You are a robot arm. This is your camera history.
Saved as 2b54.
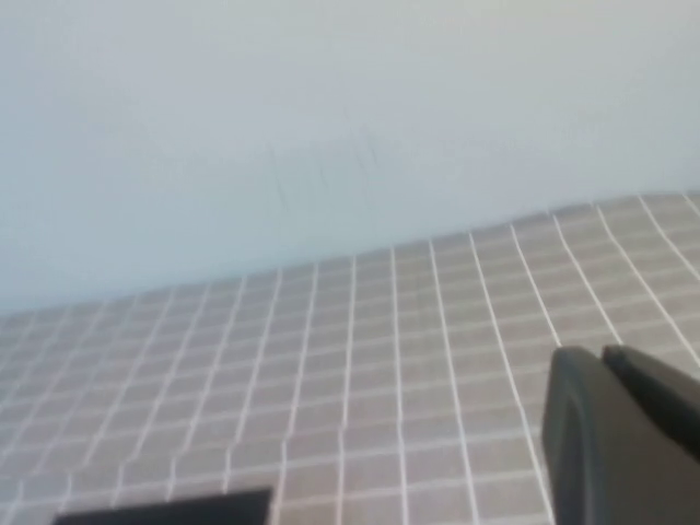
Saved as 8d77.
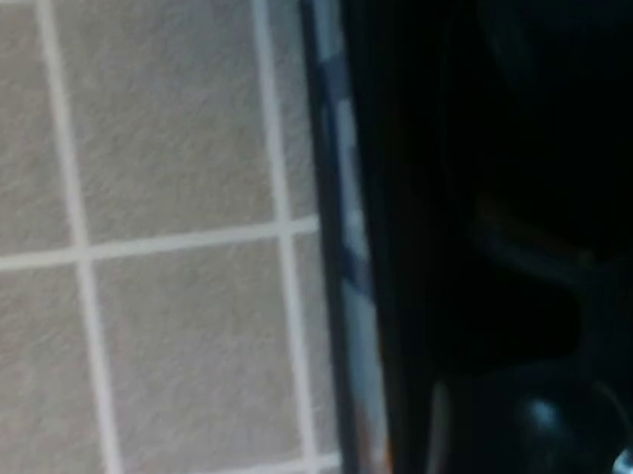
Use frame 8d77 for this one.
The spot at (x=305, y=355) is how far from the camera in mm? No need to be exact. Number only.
187
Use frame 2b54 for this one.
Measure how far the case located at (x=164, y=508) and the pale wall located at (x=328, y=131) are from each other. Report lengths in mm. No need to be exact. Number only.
452
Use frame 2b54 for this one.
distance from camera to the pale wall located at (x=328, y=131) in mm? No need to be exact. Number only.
765
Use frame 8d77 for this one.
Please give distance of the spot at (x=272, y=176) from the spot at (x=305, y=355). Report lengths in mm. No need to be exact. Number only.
37
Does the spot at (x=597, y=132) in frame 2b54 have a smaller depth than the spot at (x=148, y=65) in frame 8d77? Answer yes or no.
No.
